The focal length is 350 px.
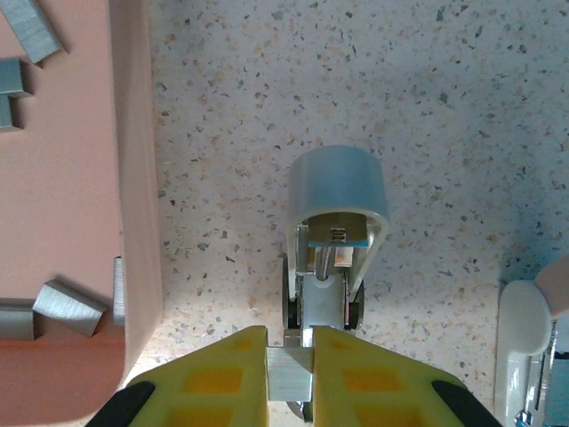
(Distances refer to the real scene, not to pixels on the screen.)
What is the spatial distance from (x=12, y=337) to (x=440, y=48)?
20.4 centimetres

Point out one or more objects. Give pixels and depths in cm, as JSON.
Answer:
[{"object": "pink tray", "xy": [133, 178], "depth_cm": 10.6}, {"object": "stapler", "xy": [336, 191], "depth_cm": 6.9}]

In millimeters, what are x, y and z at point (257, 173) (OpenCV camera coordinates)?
(-11, -17, 137)

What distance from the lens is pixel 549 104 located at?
0.133 metres

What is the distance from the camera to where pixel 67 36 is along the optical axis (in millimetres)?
135

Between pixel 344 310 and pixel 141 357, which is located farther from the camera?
pixel 141 357

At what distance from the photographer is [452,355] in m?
0.138

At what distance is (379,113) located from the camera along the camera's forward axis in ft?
0.442

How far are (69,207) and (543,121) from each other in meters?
0.189

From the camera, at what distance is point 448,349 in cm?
13.8

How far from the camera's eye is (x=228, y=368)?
0.230 feet

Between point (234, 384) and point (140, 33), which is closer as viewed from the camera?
point (234, 384)

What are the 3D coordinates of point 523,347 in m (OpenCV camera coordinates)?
(0.084, 0.046, 0.122)

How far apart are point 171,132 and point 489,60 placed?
12.7cm

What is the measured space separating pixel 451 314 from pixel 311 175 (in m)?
0.101

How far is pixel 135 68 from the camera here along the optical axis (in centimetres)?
11.2

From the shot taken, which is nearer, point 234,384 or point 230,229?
point 234,384

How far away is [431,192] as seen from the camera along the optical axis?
0.136 meters
